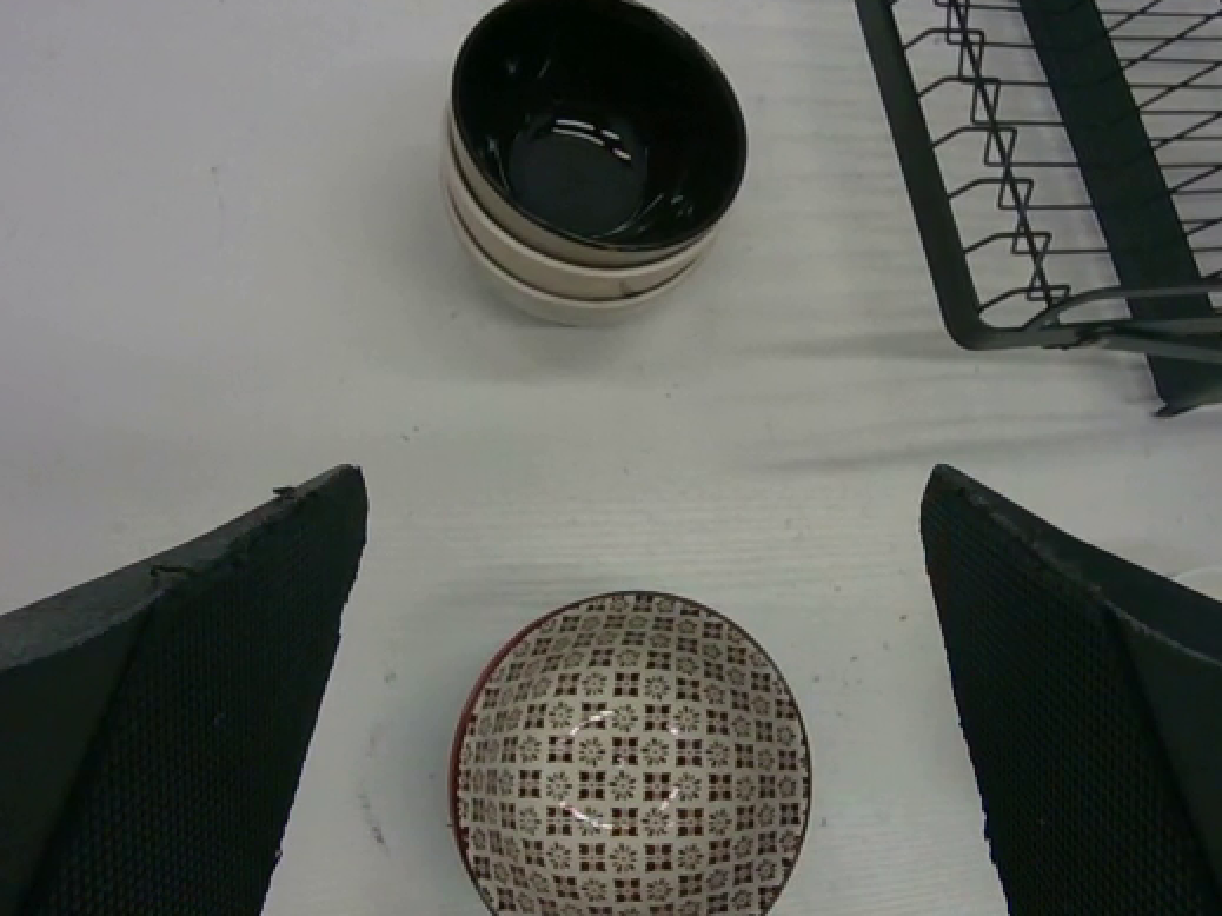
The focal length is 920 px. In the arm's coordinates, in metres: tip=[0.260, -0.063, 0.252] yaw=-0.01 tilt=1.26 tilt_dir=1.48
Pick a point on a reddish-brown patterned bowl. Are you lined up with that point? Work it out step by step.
Reddish-brown patterned bowl: at (629, 773)
Where the gripper would land if lowered straight down: (532, 662)
Offset right in the image ≈ 0.041 m
Offset up in the image ≈ -0.035 m
Image right, in the arm's axes = (cos(yaw), sin(yaw)) = (cos(-0.01), sin(-0.01)) = (1.000, -0.010)
Image up, in the arm's axes = (-sin(yaw), cos(yaw)) = (0.010, 1.000)
Move = offset right × image right + offset up × image up = 0.041 × (1.000, -0.010) + (-0.035) × (0.010, 1.000) = (0.041, -0.035) m
Target = tip + move = (0.260, -0.063) + (0.041, -0.035) = (0.301, -0.098) m
Length of the move = √(0.041² + (-0.035)²) = 0.054 m
Lined up (within 0.02 m)? 0.054 ≥ 0.02, so no
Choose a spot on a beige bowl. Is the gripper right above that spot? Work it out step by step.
Beige bowl: at (545, 274)
Where the gripper would land if lowered straight down: (532, 662)
Offset right in the image ≈ -0.005 m
Offset up in the image ≈ 0.137 m
Image right, in the arm's axes = (cos(yaw), sin(yaw)) = (cos(-0.01), sin(-0.01)) = (1.000, -0.010)
Image up, in the arm's axes = (-sin(yaw), cos(yaw)) = (0.010, 1.000)
Move = offset right × image right + offset up × image up = -0.005 × (1.000, -0.010) + 0.137 × (0.010, 1.000) = (-0.004, 0.137) m
Target = tip + move = (0.260, -0.063) + (-0.004, 0.137) = (0.256, 0.074) m
Length of the move = √((-0.004)² + 0.137²) = 0.137 m
Lined up (within 0.02 m)? 0.137 ≥ 0.02, so no
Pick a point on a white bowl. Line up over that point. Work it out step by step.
White bowl: at (578, 314)
Where the gripper would land if lowered straight down: (532, 662)
Offset right in the image ≈ 0.011 m
Offset up in the image ≈ 0.136 m
Image right, in the arm's axes = (cos(yaw), sin(yaw)) = (cos(-0.01), sin(-0.01)) = (1.000, -0.010)
Image up, in the arm's axes = (-sin(yaw), cos(yaw)) = (0.010, 1.000)
Move = offset right × image right + offset up × image up = 0.011 × (1.000, -0.010) + 0.136 × (0.010, 1.000) = (0.012, 0.136) m
Target = tip + move = (0.260, -0.063) + (0.012, 0.136) = (0.272, 0.073) m
Length of the move = √(0.012² + 0.136²) = 0.137 m
Lined up already (within 0.02 m)? 0.137 ≥ 0.02, so no
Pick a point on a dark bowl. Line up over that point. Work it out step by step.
Dark bowl: at (599, 121)
Where the gripper would land if lowered straight down: (532, 662)
Offset right in the image ≈ 0.013 m
Offset up in the image ≈ 0.215 m
Image right, in the arm's axes = (cos(yaw), sin(yaw)) = (cos(-0.01), sin(-0.01)) = (1.000, -0.010)
Image up, in the arm's axes = (-sin(yaw), cos(yaw)) = (0.010, 1.000)
Move = offset right × image right + offset up × image up = 0.013 × (1.000, -0.010) + 0.215 × (0.010, 1.000) = (0.015, 0.215) m
Target = tip + move = (0.260, -0.063) + (0.015, 0.215) = (0.275, 0.152) m
Length of the move = √(0.015² + 0.215²) = 0.216 m
Lined up already (within 0.02 m)? 0.216 ≥ 0.02, so no
